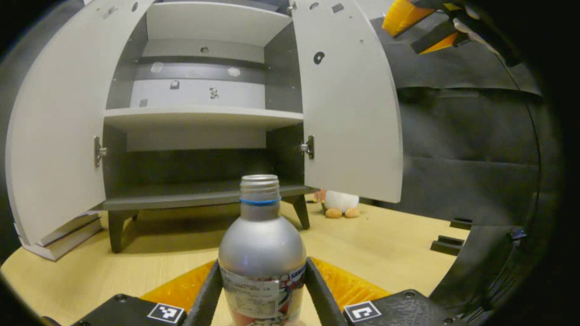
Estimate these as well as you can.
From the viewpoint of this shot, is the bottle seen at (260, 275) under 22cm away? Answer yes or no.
yes
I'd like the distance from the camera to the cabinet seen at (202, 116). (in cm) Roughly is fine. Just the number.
37
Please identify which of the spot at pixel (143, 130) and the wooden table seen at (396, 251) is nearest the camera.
wooden table seen at (396, 251)
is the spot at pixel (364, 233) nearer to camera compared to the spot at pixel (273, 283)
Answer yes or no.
no
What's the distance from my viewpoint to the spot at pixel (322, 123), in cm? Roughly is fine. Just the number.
42
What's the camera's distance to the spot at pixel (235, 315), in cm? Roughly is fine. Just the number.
10
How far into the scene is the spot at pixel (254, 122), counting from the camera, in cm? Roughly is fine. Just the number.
48
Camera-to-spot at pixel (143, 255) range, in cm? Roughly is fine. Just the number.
28
